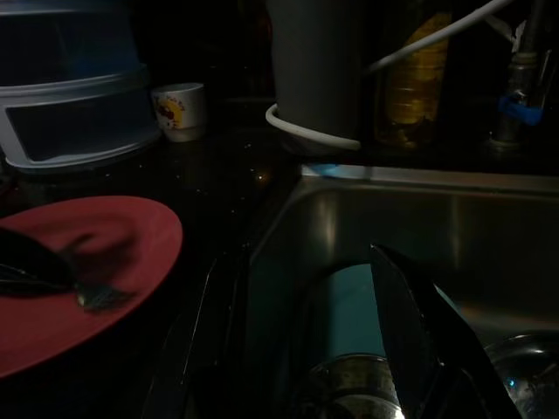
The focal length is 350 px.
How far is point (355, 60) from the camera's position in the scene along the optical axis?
16.40 inches

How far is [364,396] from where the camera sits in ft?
1.152

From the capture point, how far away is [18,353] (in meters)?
0.190

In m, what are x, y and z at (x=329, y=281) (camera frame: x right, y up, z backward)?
(0.069, -0.111, -0.489)

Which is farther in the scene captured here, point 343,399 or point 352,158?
point 352,158

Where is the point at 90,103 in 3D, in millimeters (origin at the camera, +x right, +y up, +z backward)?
(-271, 140, -495)

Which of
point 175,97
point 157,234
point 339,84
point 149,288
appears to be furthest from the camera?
point 175,97

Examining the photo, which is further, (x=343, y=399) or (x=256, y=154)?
(x=256, y=154)

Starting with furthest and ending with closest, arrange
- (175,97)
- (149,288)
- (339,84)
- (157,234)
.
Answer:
(175,97), (339,84), (157,234), (149,288)

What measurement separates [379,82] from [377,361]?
0.341 meters

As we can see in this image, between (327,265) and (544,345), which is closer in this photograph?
(544,345)

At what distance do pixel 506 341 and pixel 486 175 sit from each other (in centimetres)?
18.9

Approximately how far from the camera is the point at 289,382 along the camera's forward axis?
1.290 ft

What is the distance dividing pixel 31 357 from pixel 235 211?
0.661 ft

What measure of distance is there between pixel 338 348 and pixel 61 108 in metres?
0.492

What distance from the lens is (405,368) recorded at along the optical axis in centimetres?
7.9

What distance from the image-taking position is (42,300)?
9.31 inches

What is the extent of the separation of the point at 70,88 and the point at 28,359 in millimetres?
374

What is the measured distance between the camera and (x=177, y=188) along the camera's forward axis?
40.5cm

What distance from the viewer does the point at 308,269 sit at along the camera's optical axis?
46.3cm

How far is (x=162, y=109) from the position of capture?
0.537 meters

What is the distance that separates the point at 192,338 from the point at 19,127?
52.5 centimetres

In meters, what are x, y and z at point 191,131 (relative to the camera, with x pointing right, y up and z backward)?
(-0.141, 0.112, -0.556)
